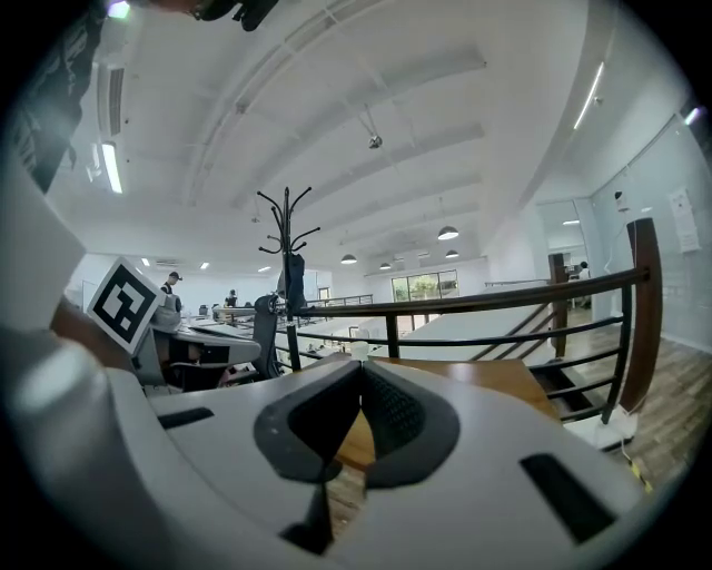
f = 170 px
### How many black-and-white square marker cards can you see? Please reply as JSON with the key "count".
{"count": 1}

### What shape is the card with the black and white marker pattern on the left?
It is a square, tilted so that it looks like a diamond.

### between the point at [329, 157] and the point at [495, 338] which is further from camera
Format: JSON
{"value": "point at [329, 157]"}

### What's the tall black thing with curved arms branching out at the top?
A coat stand

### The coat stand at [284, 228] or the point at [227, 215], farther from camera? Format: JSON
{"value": "point at [227, 215]"}

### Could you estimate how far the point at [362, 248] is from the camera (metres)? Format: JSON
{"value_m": 5.59}

